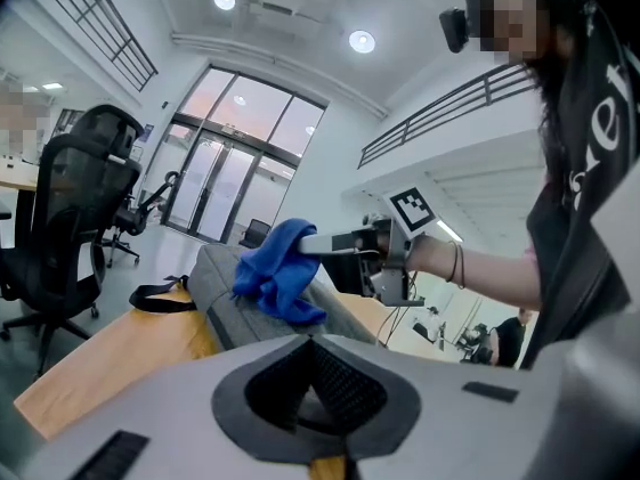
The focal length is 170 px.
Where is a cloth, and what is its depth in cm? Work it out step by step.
Pixel: (277, 270)
Edges: (271, 230), (280, 320)
Size in pixels = sqrt((280 - 271)^2 + (320 - 230)^2) = 90 px
Physical size ≈ 11.8 cm
Distance = focal length * physical size / size in pixels = 170 * 11.8 / 90 = 22.3 cm
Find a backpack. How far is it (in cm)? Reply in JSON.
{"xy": [221, 292], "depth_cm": 23.9}
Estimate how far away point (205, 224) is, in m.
3.755
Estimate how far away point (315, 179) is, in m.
3.798
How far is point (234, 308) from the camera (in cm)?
21.3
